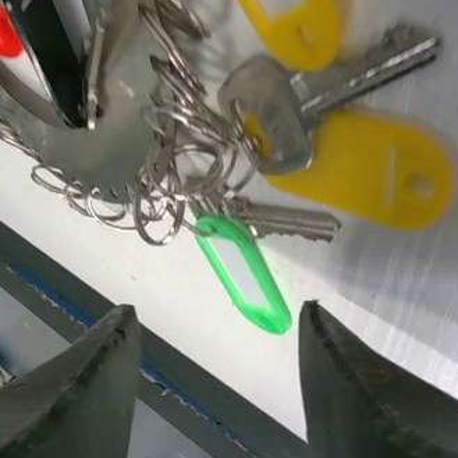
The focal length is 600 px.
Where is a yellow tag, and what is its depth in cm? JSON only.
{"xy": [380, 173], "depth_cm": 12.0}
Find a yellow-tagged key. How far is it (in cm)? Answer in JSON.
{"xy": [286, 0], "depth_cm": 10.8}
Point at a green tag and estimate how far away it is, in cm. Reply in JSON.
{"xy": [229, 247], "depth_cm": 17.7}
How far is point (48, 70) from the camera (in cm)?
15.8
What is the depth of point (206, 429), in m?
0.336
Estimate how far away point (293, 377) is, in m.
0.214
